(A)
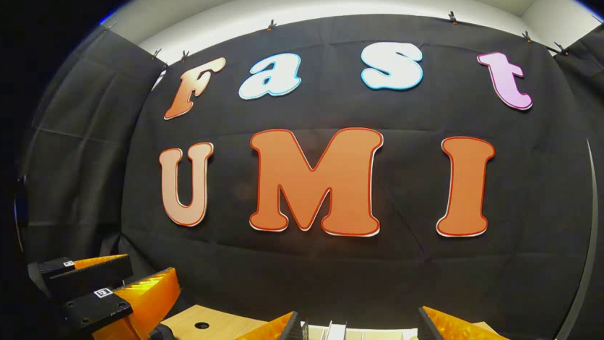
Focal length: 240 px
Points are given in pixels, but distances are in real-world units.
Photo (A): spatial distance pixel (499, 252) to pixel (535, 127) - 17.4 inches
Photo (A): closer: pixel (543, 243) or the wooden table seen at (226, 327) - Pixel (543, 243)
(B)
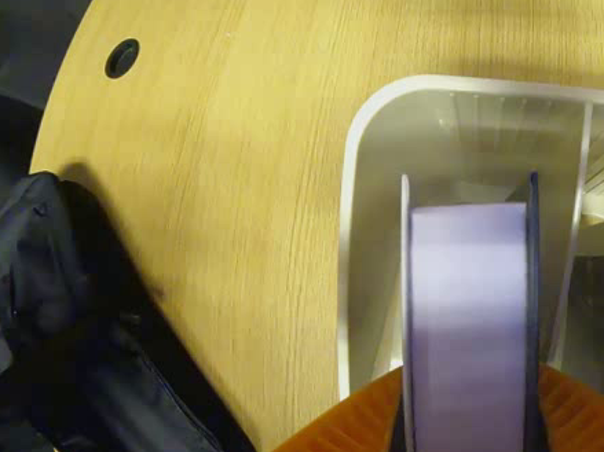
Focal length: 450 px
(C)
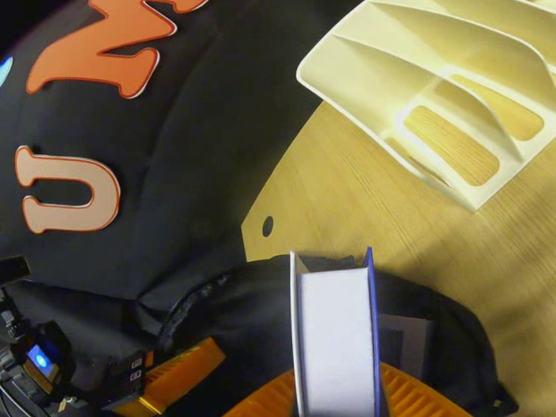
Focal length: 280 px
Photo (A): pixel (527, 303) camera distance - 12.9 inches
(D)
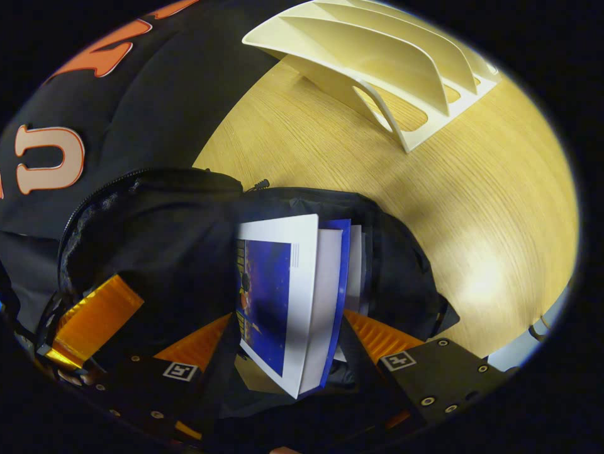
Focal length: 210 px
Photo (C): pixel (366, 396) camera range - 3.1 inches
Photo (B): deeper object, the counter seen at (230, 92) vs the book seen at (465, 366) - The counter
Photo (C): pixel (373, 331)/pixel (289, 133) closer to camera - Pixel (373, 331)
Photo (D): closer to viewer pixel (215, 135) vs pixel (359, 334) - Pixel (359, 334)
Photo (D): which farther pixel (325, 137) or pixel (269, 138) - Pixel (269, 138)
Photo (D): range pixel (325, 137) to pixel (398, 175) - 4.9 inches
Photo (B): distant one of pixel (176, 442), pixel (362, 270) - Pixel (176, 442)
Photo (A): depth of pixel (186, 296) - 27.9 inches
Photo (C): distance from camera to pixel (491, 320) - 6.8 inches
